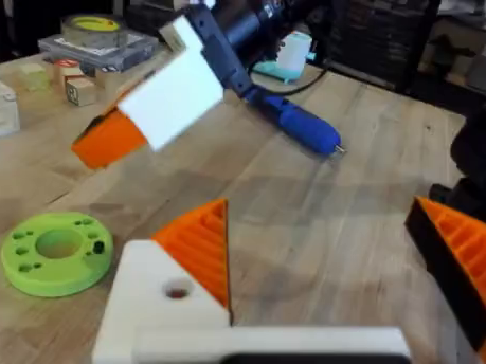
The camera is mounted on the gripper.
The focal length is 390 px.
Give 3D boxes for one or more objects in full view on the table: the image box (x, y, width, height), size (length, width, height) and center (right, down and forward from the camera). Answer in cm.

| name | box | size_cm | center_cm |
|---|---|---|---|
| green plastic disc | [1, 213, 112, 84] | [8.4, 8.3, 2.0] | [-15.9, 6.4, 32.8] |

